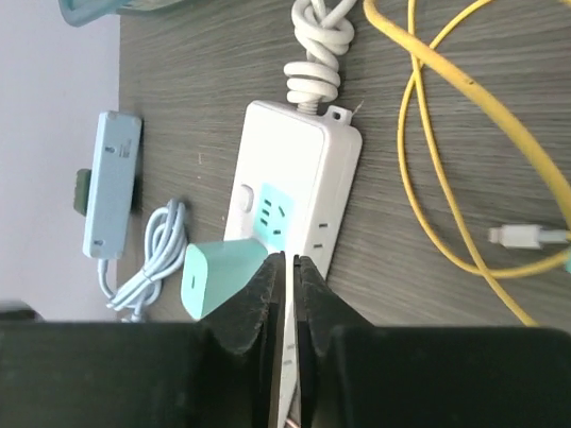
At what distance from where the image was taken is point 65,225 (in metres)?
0.614

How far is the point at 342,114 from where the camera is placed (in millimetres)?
230

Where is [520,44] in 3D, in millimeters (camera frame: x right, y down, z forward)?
(95, -69, 165)

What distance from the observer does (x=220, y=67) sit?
35.1cm

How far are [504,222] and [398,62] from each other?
0.097m

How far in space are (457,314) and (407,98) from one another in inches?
4.22

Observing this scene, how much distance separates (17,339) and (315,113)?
220mm

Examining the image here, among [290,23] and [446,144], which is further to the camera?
[290,23]

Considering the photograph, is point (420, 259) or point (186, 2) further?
point (186, 2)

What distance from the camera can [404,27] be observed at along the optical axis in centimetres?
20.6

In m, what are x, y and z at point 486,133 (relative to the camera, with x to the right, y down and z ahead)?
(0.087, -0.035, 0.178)

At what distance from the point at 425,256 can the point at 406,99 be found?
3.09 inches

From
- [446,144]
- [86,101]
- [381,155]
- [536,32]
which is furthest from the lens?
[86,101]

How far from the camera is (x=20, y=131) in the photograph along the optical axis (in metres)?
0.558

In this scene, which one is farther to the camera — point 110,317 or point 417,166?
point 110,317

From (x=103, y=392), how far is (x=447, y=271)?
18.9cm

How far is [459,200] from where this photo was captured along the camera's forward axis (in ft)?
0.619

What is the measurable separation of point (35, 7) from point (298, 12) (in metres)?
0.484

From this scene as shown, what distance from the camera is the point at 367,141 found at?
0.230m

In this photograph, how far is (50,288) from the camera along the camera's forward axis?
2.032 ft

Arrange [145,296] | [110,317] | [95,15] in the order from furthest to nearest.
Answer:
1. [110,317]
2. [145,296]
3. [95,15]

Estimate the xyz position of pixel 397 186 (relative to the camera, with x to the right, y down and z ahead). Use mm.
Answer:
(58, -14, 216)

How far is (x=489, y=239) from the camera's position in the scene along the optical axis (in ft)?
0.587
